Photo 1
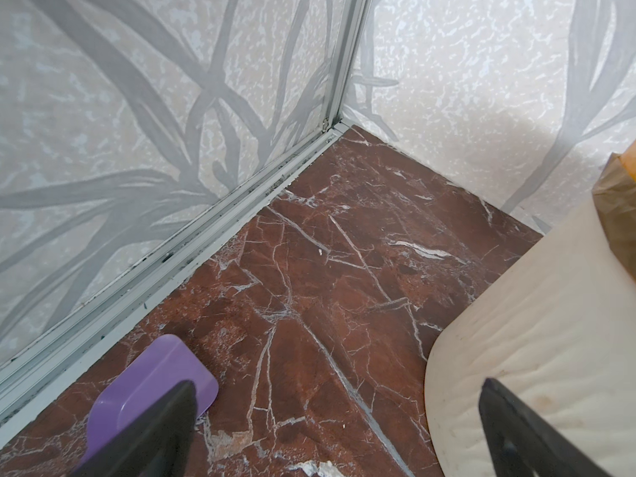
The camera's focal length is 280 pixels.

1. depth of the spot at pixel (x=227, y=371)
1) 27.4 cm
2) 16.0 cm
1) 27.4 cm
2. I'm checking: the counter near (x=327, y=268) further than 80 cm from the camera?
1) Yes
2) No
2) No
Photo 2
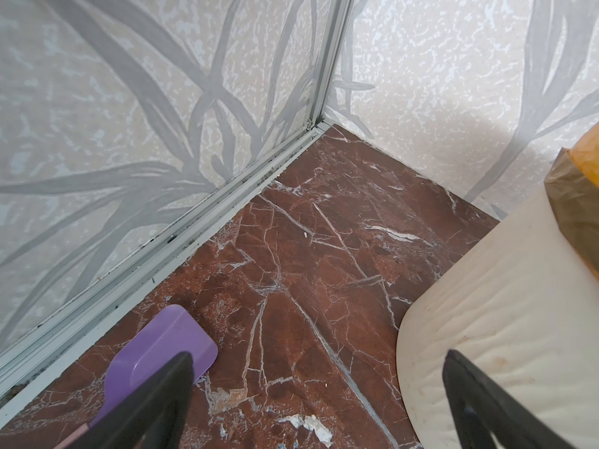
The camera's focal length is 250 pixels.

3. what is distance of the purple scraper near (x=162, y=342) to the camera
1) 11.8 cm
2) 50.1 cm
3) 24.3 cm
3) 24.3 cm
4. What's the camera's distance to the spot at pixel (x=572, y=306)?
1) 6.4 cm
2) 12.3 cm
2) 12.3 cm
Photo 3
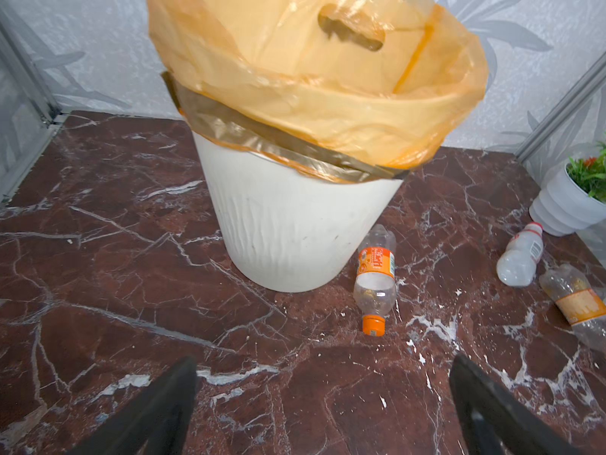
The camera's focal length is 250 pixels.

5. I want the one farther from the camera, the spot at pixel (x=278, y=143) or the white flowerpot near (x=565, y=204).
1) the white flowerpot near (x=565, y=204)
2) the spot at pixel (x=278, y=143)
1) the white flowerpot near (x=565, y=204)
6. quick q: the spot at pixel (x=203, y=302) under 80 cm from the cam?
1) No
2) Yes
2) Yes
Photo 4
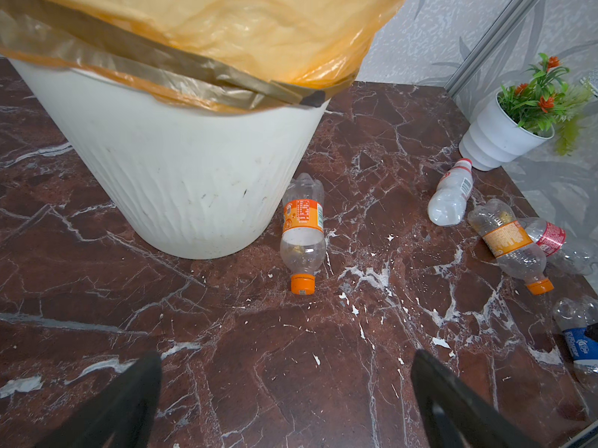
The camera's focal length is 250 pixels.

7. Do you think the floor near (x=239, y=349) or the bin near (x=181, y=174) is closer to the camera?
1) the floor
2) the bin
2) the bin
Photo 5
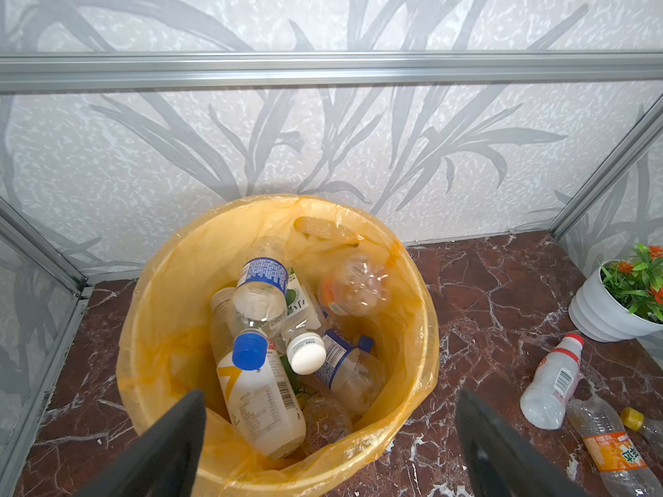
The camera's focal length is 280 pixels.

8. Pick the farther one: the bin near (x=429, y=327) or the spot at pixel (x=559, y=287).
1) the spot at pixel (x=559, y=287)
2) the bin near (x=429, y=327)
1) the spot at pixel (x=559, y=287)
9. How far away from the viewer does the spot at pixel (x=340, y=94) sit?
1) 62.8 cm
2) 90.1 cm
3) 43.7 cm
3) 43.7 cm
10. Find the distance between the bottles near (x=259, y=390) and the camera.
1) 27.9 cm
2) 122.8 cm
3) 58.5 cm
1) 27.9 cm
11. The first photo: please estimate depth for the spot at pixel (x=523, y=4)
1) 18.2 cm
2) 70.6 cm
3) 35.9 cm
3) 35.9 cm
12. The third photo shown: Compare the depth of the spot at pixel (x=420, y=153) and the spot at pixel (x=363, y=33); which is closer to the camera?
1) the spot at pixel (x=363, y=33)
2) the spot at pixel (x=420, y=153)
2) the spot at pixel (x=420, y=153)
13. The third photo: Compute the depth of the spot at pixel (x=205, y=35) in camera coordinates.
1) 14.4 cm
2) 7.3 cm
1) 14.4 cm
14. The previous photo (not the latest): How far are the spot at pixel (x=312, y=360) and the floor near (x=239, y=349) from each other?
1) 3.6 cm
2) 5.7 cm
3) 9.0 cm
3) 9.0 cm
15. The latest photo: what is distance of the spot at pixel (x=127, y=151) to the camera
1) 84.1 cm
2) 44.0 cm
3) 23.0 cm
2) 44.0 cm
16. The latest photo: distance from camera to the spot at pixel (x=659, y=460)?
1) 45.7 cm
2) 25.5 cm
1) 45.7 cm
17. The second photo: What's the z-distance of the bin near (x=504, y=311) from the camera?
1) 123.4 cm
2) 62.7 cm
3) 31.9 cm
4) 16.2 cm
4) 16.2 cm
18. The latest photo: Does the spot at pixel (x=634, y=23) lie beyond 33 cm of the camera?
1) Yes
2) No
1) Yes
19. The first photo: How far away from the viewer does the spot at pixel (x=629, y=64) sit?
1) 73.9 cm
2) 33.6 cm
2) 33.6 cm
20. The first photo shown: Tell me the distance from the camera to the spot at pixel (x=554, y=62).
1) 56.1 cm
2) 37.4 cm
2) 37.4 cm
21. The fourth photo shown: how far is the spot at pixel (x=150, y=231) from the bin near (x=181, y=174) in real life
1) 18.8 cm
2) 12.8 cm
2) 12.8 cm
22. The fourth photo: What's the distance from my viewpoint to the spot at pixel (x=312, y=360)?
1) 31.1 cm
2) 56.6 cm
1) 31.1 cm
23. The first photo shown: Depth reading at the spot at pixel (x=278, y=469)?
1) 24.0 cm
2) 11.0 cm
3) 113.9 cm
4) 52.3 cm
1) 24.0 cm
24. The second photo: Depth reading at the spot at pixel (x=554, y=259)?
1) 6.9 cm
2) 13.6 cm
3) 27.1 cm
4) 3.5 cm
2) 13.6 cm
